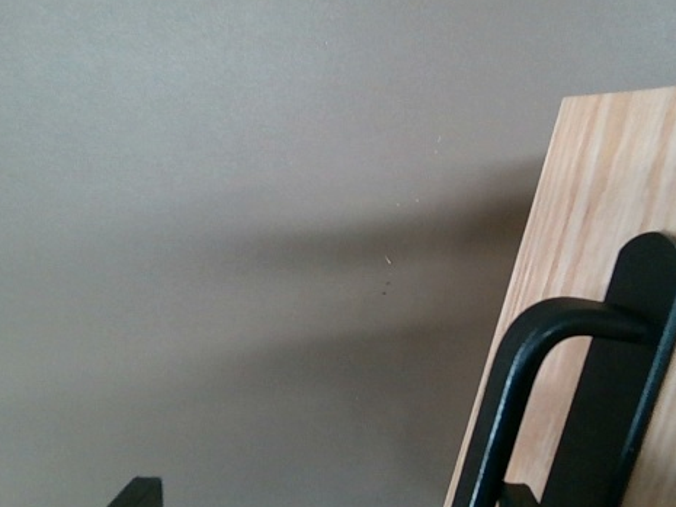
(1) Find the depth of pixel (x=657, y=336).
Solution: Roughly 145 mm.
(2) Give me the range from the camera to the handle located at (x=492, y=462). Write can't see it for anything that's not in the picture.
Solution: I'd say 138 mm.
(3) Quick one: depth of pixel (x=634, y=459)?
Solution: Roughly 148 mm from the viewpoint.
